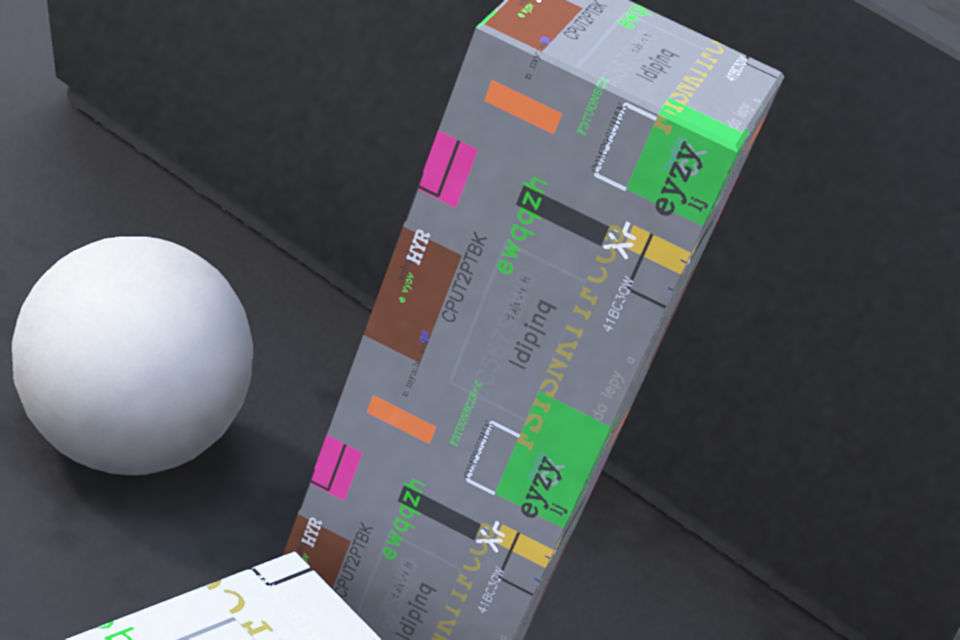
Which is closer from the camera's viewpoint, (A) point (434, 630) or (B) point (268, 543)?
(A) point (434, 630)

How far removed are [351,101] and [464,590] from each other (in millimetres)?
182

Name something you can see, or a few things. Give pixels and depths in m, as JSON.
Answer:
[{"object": "laptop", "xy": [774, 316], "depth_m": 0.479}]

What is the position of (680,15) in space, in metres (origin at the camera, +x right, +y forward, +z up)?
(0.042, 0.436, 0.064)

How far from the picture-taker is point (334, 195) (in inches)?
22.41

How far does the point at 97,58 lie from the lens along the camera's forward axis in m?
0.606

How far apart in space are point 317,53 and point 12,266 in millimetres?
103

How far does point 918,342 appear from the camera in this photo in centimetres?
45.2

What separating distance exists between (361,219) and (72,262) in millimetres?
107

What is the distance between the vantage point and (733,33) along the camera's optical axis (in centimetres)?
42.9

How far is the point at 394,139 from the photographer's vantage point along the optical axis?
533mm

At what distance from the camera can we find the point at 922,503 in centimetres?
48.7

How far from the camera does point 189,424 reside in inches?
18.81

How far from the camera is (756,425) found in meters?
0.510

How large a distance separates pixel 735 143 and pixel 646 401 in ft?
0.677

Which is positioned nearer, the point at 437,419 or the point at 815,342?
the point at 437,419

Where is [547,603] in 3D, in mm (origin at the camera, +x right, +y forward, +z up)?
(17, 516, -71)

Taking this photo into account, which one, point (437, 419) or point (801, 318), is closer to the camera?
point (437, 419)
